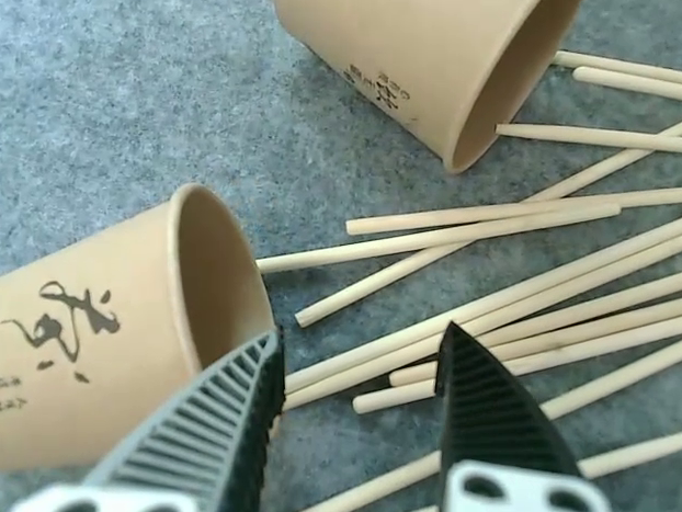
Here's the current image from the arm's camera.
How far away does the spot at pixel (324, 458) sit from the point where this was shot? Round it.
16 cm.
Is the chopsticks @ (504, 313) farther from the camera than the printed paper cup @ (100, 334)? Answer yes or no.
yes
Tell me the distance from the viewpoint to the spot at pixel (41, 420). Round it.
The camera is 11 cm from the spot at pixel (41, 420).
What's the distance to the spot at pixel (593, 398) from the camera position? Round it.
I'd say 16 cm.
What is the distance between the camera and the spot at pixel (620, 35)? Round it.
I'd say 18 cm.
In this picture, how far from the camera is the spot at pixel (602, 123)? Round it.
Somewhere near 18 cm.
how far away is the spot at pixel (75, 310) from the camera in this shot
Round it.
Somewhere near 11 cm.
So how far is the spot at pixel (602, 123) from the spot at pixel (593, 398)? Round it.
Roughly 9 cm in a straight line.
